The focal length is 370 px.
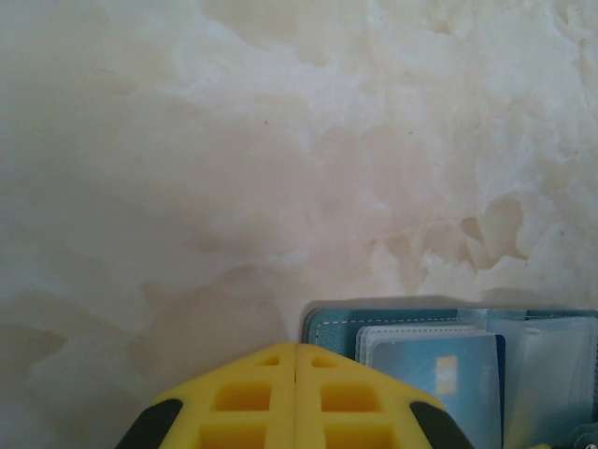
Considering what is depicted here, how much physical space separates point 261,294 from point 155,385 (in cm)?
3.1

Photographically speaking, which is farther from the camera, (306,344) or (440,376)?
(440,376)

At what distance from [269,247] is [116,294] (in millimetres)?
36

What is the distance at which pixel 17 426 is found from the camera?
0.067m

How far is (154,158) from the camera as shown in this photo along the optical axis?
0.258 ft

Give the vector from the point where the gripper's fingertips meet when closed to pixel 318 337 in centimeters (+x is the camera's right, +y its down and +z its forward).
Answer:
(0.6, -0.5, 0.3)

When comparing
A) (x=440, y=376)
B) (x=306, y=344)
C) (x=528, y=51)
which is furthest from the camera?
(x=528, y=51)

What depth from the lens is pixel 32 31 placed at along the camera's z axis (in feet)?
0.222

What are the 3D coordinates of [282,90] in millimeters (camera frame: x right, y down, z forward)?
(-3, -35, 94)

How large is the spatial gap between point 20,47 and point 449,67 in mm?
122

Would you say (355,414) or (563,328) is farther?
(563,328)

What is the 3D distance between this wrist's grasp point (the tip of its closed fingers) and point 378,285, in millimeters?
35

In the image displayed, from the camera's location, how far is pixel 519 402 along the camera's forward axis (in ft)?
0.454

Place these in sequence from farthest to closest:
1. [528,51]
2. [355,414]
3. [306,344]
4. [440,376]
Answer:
1. [528,51]
2. [440,376]
3. [306,344]
4. [355,414]

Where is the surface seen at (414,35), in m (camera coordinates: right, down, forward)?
(0.039, -0.062, 0.117)

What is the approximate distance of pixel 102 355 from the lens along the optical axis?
0.074 m

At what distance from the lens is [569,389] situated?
161mm

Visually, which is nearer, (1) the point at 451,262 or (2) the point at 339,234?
(2) the point at 339,234

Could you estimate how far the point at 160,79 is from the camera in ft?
0.259

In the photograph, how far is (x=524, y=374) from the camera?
14.2 cm

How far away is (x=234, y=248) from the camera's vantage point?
0.088 meters

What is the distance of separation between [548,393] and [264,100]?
16.2cm

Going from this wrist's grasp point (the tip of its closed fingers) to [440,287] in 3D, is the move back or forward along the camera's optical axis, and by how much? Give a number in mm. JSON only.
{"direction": "forward", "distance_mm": 31}

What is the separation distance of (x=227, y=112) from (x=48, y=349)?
2.43 inches

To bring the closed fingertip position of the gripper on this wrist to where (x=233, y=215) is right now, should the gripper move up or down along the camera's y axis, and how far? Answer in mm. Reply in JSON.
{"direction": "up", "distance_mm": 37}

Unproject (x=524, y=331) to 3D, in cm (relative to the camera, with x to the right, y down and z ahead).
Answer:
(9.2, 4.1, 14.5)
